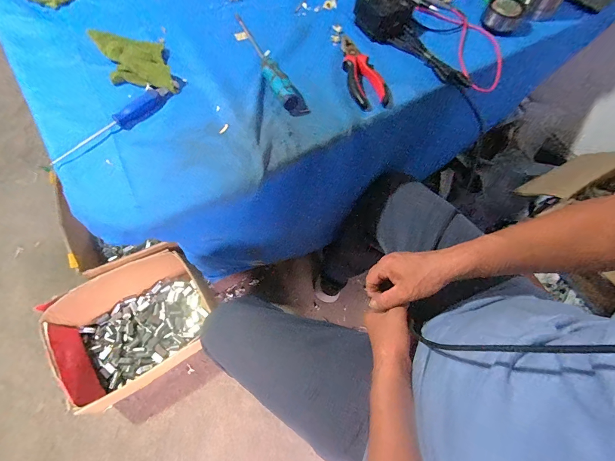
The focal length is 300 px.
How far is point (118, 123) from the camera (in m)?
0.43
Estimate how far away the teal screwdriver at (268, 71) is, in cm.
49.3
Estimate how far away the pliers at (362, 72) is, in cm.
49.6
